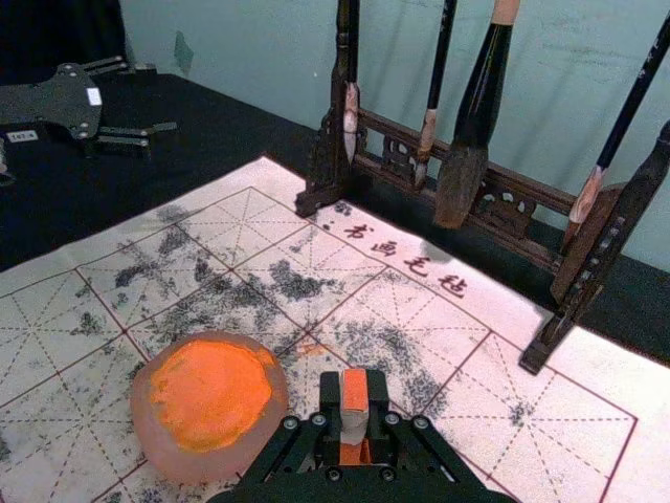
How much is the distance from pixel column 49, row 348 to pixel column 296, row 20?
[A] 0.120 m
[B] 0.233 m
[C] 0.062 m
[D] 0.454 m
D
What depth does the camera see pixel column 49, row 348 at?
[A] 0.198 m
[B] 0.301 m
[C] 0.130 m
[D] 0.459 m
B
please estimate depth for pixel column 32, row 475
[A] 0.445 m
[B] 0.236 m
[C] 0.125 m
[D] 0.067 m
B
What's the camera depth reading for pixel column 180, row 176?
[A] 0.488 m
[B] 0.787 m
A
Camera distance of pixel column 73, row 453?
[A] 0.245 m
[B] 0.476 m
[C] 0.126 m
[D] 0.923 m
A
